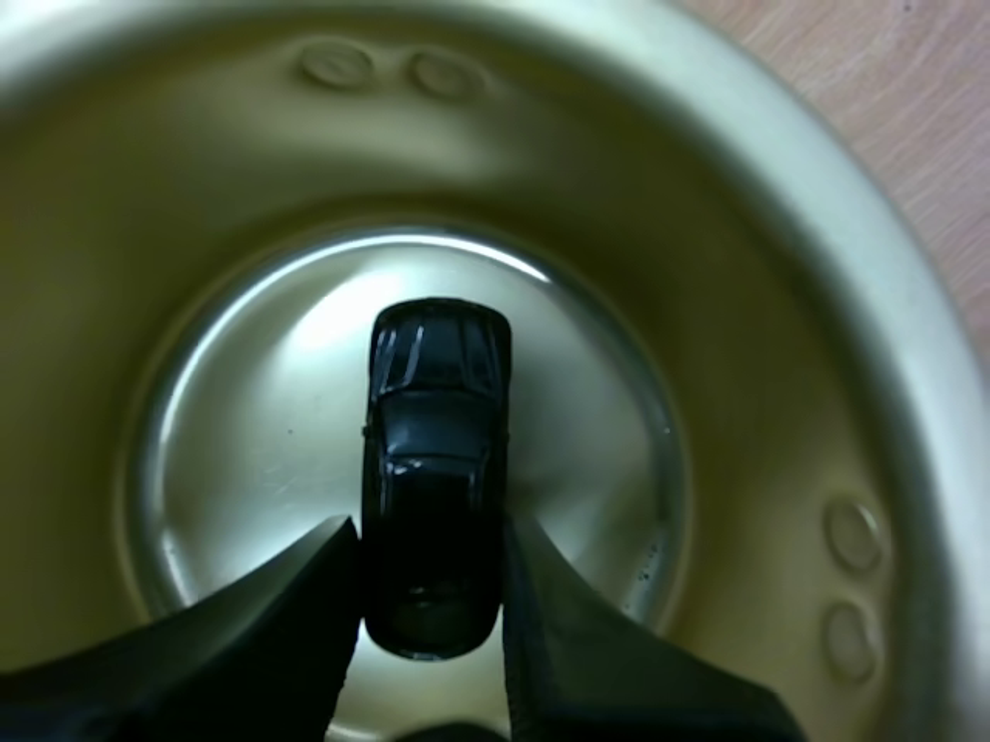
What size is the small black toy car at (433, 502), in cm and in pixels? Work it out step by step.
Actual span ≈ 6.6 cm
Endpoints: (428, 659), (440, 301)
Span in the image = √((440 - 428)² + (659 - 301)²) = 358 px
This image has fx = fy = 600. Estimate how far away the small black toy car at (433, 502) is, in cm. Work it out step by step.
Distance = focal length × actual span / span in the image = 600 × 6.6 / 358 = 11.1 cm
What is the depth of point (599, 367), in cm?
13.7
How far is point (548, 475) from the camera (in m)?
0.139
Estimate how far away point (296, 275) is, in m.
0.138
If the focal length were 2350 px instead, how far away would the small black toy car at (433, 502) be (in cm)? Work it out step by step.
Distance = focal length × actual span / span in the image = 2350 × 6.6 / 358 = 43.3 cm
